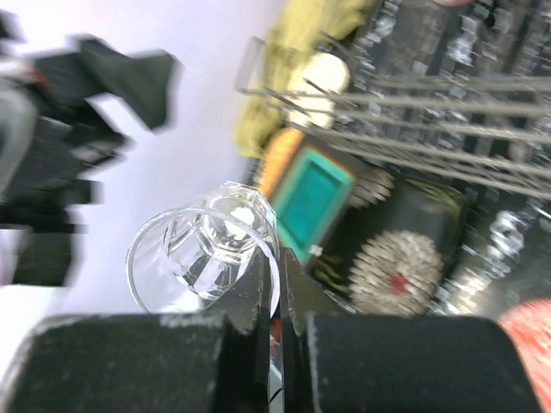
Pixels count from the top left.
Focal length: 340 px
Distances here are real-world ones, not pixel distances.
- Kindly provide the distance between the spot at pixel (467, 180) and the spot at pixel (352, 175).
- About 143 mm.
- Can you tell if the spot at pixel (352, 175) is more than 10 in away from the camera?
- Yes.
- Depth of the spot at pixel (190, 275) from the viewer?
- About 169 mm.
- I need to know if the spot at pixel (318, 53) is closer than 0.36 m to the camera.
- No.
